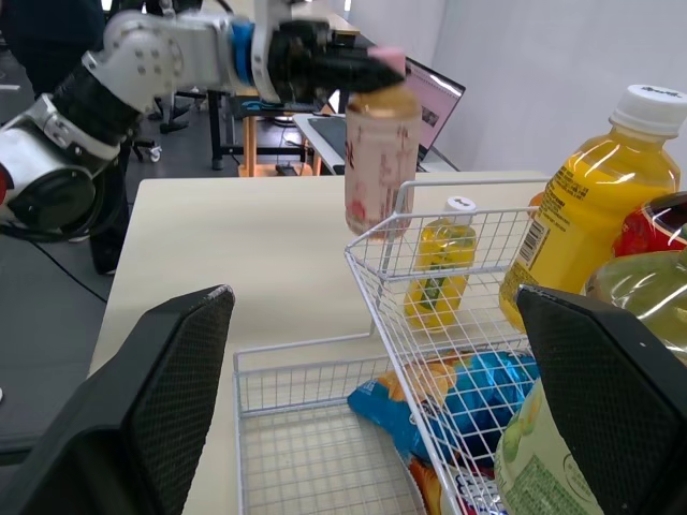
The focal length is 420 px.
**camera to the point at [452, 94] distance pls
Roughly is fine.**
42 inches

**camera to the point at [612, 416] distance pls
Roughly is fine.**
3 inches

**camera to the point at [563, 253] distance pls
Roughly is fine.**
9 inches

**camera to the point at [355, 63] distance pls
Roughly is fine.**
12 inches

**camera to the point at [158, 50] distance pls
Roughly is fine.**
13 inches

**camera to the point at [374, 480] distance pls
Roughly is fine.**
13 inches

